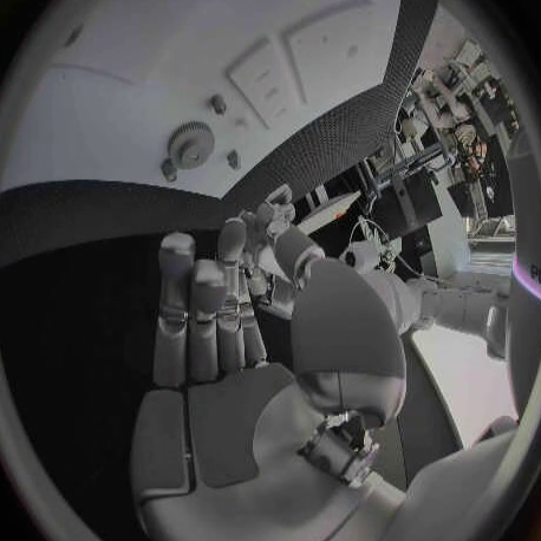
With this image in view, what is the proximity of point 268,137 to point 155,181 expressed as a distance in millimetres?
190

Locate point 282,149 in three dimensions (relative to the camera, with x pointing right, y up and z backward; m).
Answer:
(0.026, 0.199, -0.292)

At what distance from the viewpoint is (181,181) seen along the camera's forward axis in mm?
219

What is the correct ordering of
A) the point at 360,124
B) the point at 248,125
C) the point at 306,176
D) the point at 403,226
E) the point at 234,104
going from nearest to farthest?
1. the point at 234,104
2. the point at 248,125
3. the point at 360,124
4. the point at 306,176
5. the point at 403,226

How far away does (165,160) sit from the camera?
0.17 m

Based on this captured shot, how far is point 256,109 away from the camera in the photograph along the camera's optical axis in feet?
0.55

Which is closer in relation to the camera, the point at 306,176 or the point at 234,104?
the point at 234,104

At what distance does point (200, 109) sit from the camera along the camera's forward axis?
0.13m

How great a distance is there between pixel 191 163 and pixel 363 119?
380 millimetres

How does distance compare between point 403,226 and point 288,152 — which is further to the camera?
point 403,226

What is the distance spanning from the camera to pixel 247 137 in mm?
216

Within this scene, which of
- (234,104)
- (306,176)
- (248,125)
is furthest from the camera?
(306,176)

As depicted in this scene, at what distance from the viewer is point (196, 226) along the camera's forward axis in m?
0.40

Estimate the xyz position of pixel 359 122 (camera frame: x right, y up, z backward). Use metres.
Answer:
(0.213, 0.284, -0.284)

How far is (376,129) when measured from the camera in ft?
1.08

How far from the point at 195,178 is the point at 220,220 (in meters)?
0.22

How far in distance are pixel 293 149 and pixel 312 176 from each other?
0.22 meters

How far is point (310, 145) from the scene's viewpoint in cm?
31.8

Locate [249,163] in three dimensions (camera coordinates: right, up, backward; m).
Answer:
(-0.039, 0.165, -0.281)

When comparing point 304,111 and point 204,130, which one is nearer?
point 204,130

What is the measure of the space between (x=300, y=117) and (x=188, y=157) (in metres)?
0.19

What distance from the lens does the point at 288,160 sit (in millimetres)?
342

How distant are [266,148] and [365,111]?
240 millimetres
